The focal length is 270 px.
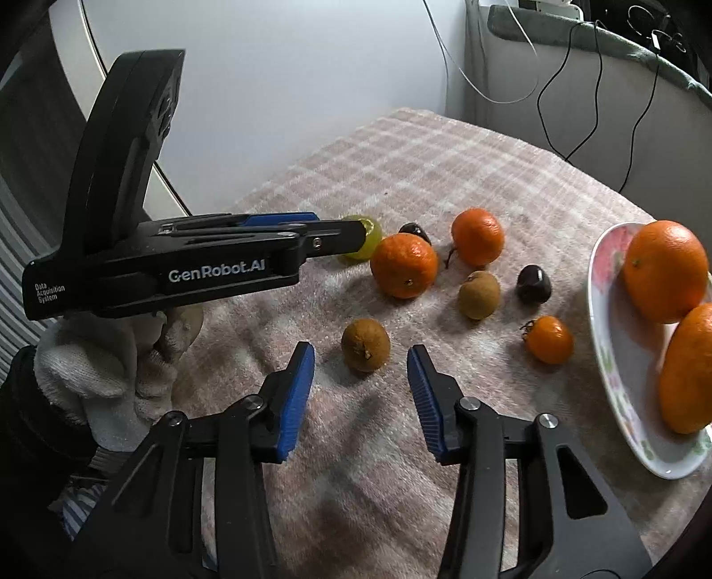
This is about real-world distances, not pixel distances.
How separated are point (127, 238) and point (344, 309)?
128 mm

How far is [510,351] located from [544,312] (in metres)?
0.04

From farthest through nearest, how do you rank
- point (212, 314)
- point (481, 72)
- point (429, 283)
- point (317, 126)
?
point (481, 72) > point (317, 126) > point (212, 314) > point (429, 283)

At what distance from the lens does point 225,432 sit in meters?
0.06

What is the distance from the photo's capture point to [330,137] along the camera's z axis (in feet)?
1.16

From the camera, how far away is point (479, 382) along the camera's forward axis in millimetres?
125

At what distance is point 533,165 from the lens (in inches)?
8.86

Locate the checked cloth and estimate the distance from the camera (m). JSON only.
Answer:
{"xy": [445, 161], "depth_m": 0.253}

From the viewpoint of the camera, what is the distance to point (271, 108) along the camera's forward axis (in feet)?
0.91

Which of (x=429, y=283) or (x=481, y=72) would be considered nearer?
(x=429, y=283)

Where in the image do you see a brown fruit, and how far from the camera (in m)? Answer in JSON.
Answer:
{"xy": [365, 344], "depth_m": 0.132}

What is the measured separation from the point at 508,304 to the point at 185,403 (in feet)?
0.73

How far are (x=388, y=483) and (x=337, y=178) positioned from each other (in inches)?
10.27

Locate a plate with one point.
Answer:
(623, 379)

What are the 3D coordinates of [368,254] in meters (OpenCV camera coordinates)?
(0.007, -0.019, 0.190)

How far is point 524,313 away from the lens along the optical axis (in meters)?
0.14

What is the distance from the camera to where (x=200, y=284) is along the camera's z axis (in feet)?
0.25

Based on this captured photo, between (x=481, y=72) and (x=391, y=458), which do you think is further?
(x=481, y=72)

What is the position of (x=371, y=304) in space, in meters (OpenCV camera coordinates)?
(0.009, 0.014, 0.169)

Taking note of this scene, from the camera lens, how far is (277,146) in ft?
1.03
